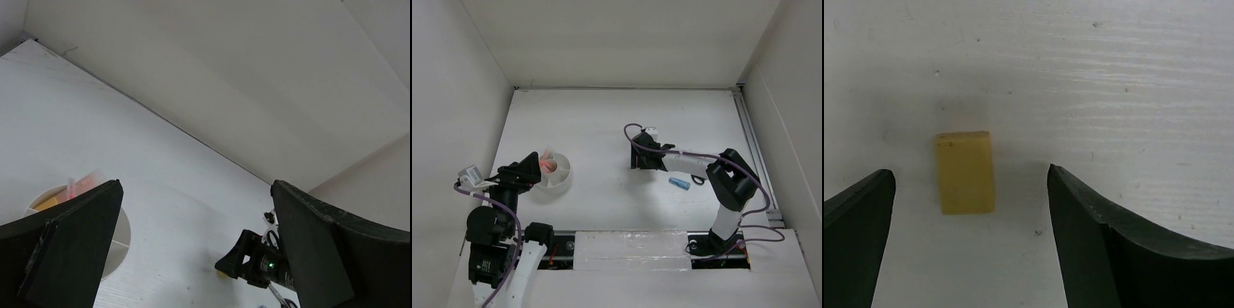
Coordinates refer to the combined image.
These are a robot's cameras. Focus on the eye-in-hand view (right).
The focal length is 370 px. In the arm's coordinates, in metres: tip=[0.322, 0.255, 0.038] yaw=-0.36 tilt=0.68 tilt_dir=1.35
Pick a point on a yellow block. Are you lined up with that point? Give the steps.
Yellow block: pixel (966, 172)
Going straight down, the gripper lands at: (970, 175)
Gap right in the picture ≈ -0.001 m
Gap up in the picture ≈ 0.002 m
Picture right, in the arm's axes = (cos(yaw), sin(yaw)) = (cos(-0.36), sin(-0.36)) = (0.936, -0.352)
Picture up, in the arm's axes = (-sin(yaw), cos(yaw)) = (0.352, 0.936)
Move = gap right × picture right + gap up × picture up = -0.001 × (0.936, -0.352) + 0.002 × (0.352, 0.936) = (0.000, 0.002) m
New position = tip + move = (0.322, 0.255) + (0.000, 0.002) = (0.322, 0.257) m
Distance to move = √(0.000² + 0.002²) = 0.002 m
Lined up (within 0.02 m)? 0.002 < 0.02, so yes
